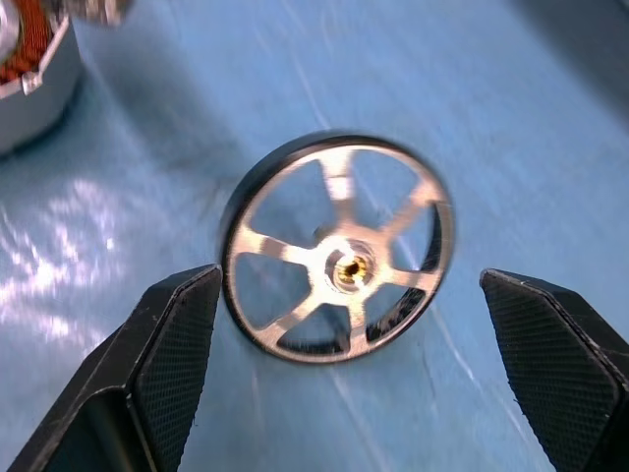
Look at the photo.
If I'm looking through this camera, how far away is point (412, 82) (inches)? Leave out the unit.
10.0
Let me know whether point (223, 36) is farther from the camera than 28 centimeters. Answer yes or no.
No
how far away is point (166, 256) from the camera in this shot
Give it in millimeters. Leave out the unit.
156
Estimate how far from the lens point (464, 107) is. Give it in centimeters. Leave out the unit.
26.3
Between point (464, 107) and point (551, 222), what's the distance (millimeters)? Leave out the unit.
95
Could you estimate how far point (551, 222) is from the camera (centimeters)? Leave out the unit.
24.5
